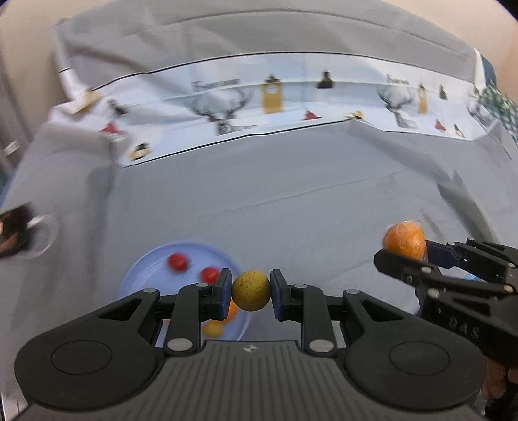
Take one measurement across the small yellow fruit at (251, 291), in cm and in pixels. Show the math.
Real size: about 2.3 cm
Endpoints: (251, 270), (251, 311)
Size in pixels = 311 - 270 = 41 px
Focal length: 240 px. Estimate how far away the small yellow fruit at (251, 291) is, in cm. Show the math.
Depth = focal length * real size / size in pixels = 240 * 2.3 / 41 = 13.5 cm
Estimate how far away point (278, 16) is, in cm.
47.6
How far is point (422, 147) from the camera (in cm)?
62.4
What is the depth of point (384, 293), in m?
0.352
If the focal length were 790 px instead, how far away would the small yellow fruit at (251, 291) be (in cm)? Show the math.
Depth = focal length * real size / size in pixels = 790 * 2.3 / 41 = 44.3 cm
